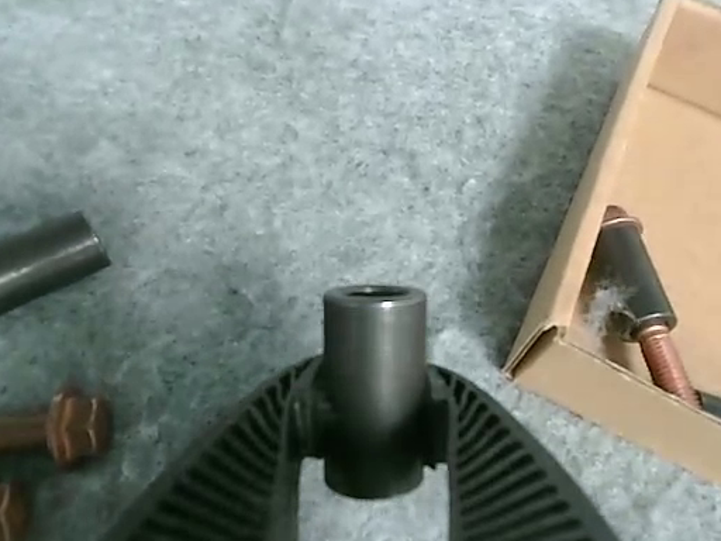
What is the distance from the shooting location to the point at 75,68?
222 mm

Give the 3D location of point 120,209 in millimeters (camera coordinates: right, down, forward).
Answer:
(-72, -19, 198)

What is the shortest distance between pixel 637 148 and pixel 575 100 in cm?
3.1

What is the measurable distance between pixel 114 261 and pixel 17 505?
0.224 ft

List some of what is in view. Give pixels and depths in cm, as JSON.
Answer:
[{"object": "dark sleeve", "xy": [373, 343], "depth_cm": 10.6}]

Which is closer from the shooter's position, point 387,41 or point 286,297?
point 286,297

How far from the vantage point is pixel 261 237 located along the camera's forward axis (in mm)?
199

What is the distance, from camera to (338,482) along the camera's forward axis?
0.372 ft

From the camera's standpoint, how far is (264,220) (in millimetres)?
202

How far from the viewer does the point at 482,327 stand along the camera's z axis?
193 mm

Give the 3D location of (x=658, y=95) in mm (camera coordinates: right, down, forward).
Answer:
(121, -71, 250)

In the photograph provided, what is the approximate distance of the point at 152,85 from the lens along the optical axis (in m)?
0.22

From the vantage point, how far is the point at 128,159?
0.680ft

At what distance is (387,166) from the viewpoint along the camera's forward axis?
0.718ft

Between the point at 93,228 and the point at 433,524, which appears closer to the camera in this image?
the point at 433,524

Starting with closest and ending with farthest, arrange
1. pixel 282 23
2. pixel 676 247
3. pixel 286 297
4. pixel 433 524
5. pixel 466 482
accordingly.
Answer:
pixel 466 482 < pixel 433 524 < pixel 286 297 < pixel 676 247 < pixel 282 23

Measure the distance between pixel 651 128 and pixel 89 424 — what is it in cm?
21.6
